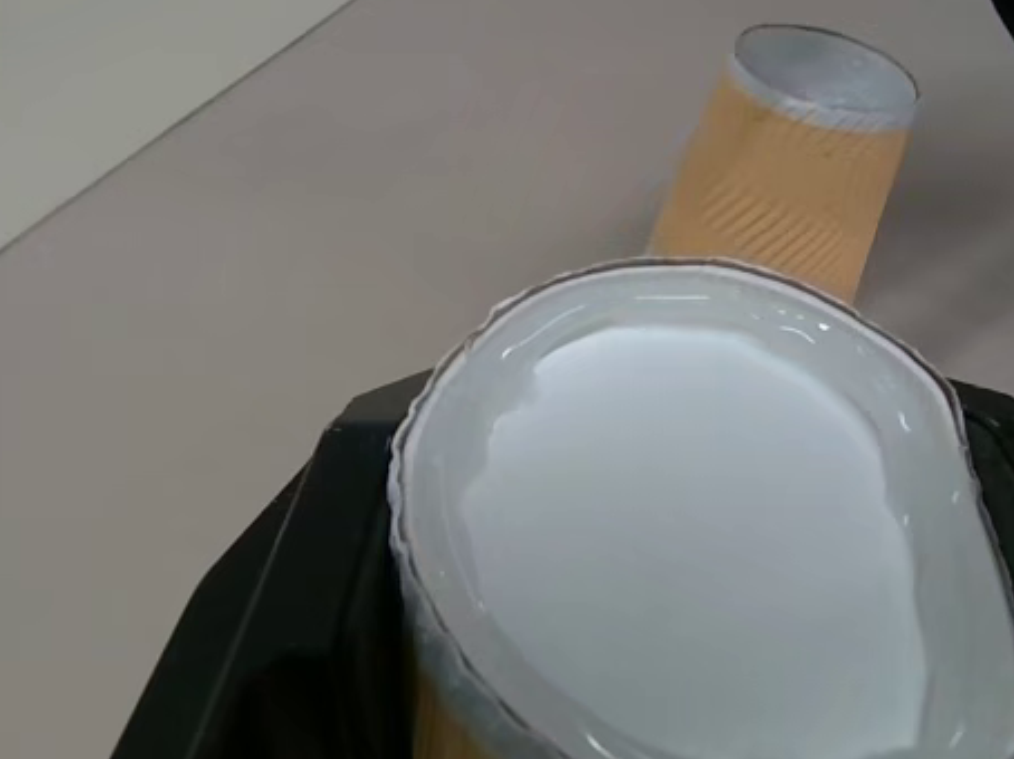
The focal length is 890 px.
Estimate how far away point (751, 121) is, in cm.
23.2
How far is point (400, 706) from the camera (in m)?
0.066
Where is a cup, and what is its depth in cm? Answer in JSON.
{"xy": [782, 184], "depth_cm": 23.6}
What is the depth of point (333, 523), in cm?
6.6
